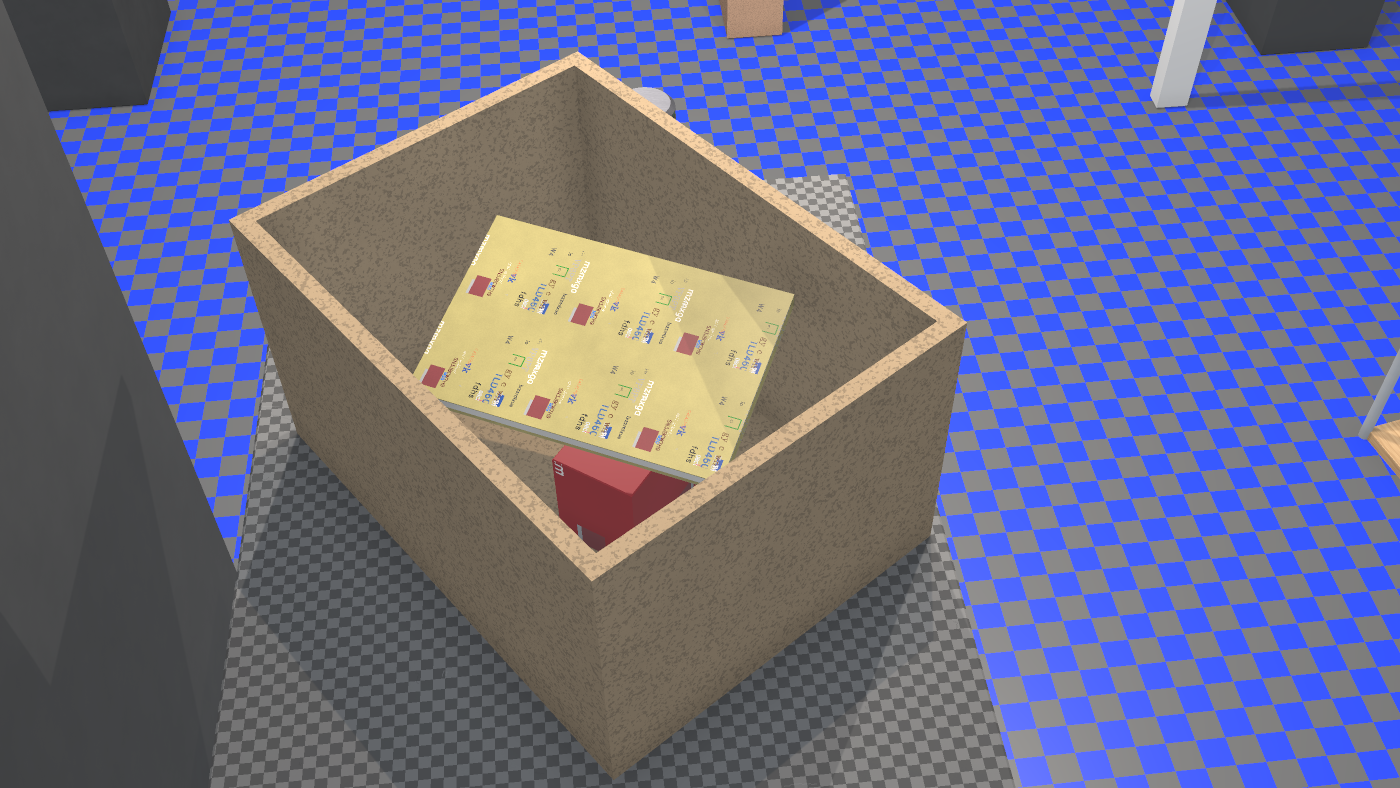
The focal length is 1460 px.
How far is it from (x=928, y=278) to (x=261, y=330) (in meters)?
1.152

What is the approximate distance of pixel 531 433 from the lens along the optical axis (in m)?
0.967

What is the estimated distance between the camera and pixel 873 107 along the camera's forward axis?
2.894m

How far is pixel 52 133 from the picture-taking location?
1248 millimetres

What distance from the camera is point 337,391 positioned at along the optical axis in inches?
39.19

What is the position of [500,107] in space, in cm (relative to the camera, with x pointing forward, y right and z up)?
(108.5, -14.8, 21.3)

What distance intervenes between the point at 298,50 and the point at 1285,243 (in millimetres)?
1989

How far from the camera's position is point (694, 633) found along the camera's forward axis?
2.968 ft

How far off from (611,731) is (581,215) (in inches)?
18.77

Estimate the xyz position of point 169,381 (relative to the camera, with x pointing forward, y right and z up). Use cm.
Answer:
(240.1, -87.4, 2.1)

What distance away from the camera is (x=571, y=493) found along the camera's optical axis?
103.3cm

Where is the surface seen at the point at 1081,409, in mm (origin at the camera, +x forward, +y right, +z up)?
(2339, 612, -25)

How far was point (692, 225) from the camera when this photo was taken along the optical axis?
1094 mm

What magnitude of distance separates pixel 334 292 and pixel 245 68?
2.127m

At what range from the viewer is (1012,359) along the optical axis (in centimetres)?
241.6

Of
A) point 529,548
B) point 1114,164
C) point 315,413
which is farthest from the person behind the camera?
point 1114,164

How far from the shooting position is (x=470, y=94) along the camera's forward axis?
293.7 centimetres

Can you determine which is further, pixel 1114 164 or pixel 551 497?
pixel 1114 164

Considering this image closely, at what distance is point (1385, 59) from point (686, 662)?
8.682ft

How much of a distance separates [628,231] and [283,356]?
0.291m

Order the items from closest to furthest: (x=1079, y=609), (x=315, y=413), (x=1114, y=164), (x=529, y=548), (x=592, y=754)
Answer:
1. (x=529, y=548)
2. (x=592, y=754)
3. (x=315, y=413)
4. (x=1079, y=609)
5. (x=1114, y=164)

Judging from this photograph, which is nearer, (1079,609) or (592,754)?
(592,754)

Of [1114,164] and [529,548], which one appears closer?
[529,548]
